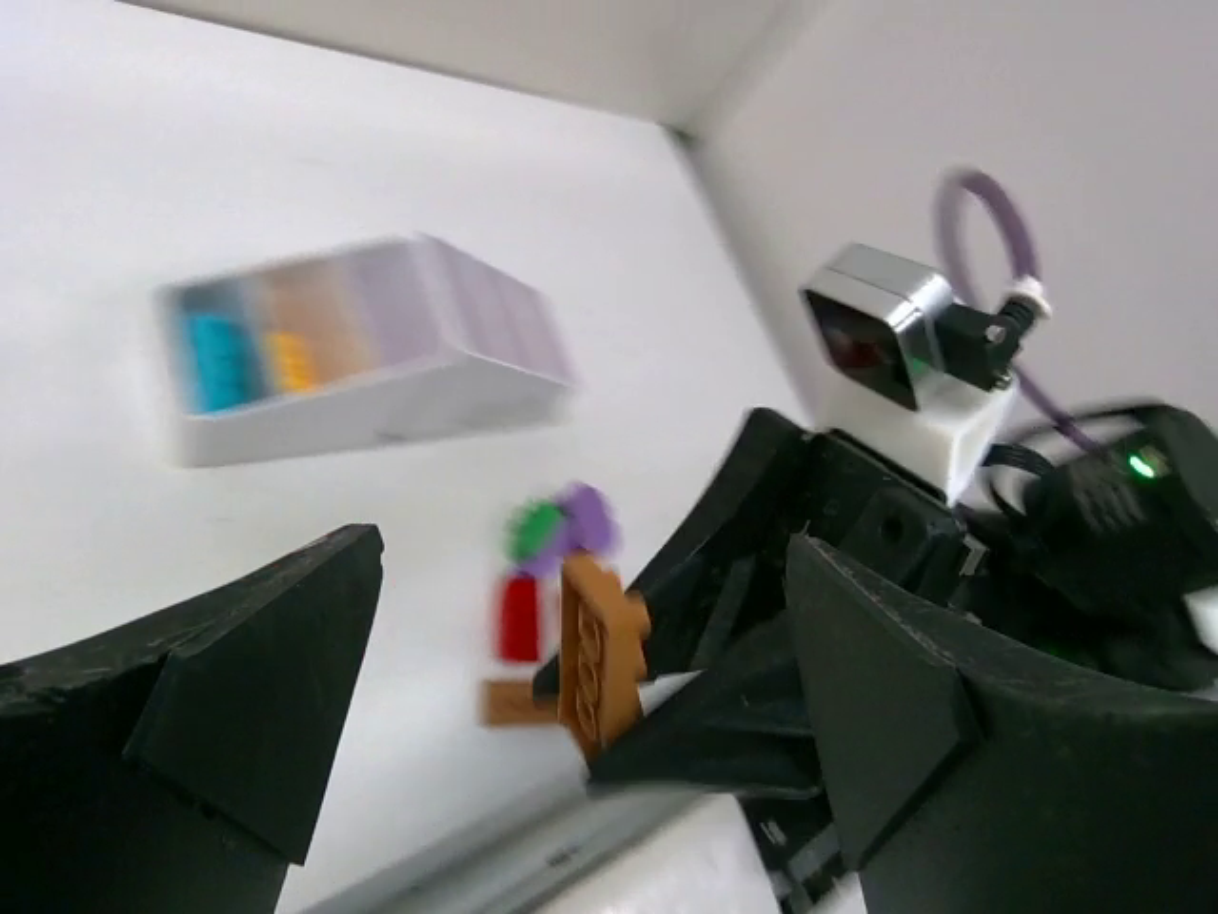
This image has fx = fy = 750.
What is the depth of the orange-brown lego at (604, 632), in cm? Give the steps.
Physical size ≈ 5.2 cm
Edge pixels: (601, 747), (607, 570)
Size in pixels = sqrt((607 - 601)^2 + (747 - 570)^2) = 177 px
Distance from the camera = focal length * physical size / size in pixels = 750 * 5.2 / 177 = 22.0 cm
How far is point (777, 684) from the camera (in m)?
0.227
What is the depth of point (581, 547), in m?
0.607
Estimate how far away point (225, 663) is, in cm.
9.1
